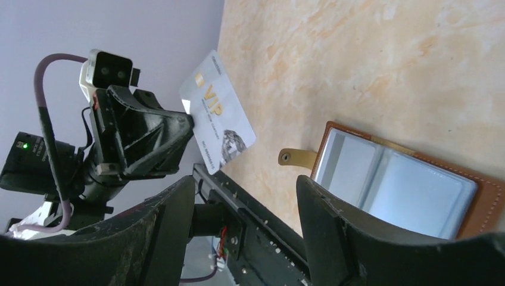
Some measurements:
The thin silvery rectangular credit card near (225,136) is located 51 mm from the end effector's fingertips.
